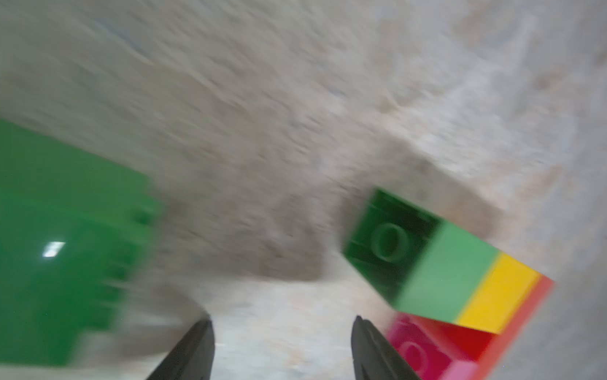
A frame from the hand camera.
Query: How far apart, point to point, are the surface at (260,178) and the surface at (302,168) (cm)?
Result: My estimate is 1.5 centimetres.
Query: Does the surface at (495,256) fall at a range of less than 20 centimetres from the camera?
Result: Yes.
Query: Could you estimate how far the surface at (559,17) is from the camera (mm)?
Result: Its depth is about 112 millimetres.
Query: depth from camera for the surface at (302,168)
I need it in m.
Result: Estimated at 0.084 metres.
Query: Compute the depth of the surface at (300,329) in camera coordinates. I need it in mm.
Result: Around 108 millimetres.
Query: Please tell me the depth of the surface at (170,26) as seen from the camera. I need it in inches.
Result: Close to 2.3 inches.
